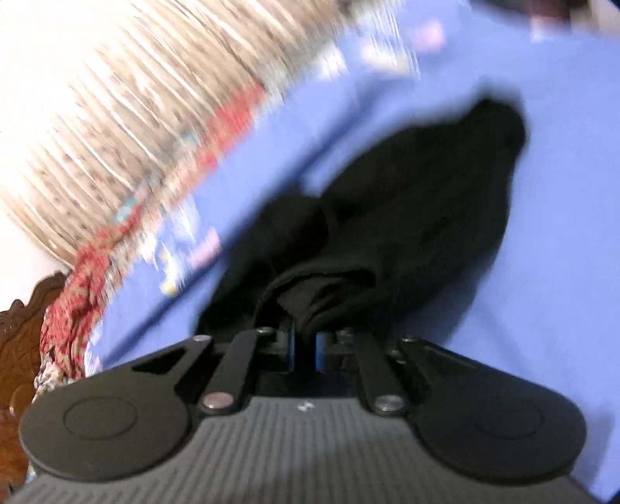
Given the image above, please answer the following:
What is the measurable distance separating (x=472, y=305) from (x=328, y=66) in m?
0.466

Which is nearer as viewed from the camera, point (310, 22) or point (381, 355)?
point (381, 355)

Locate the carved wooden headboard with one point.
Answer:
(23, 333)

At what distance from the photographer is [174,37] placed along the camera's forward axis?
801 millimetres

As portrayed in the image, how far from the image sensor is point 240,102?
670mm

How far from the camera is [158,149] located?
1.065 m

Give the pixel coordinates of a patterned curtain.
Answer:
(116, 97)

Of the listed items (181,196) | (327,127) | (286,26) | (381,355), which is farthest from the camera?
(286,26)

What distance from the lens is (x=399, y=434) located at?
0.140ft

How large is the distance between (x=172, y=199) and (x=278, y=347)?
60.6 centimetres

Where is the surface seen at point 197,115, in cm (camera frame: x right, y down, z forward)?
(-42.0, -57.7, 104.5)

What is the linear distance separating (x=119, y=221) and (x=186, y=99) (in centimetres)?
59.3

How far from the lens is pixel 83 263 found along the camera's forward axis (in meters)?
0.896

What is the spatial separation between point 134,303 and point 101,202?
0.801 meters

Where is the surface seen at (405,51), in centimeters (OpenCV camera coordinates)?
(18.0, -32.4, 34.5)

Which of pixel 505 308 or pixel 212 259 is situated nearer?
pixel 505 308

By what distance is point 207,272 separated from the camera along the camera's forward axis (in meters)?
0.483

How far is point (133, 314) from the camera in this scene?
1.907 ft

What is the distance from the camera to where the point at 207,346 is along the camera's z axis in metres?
0.079
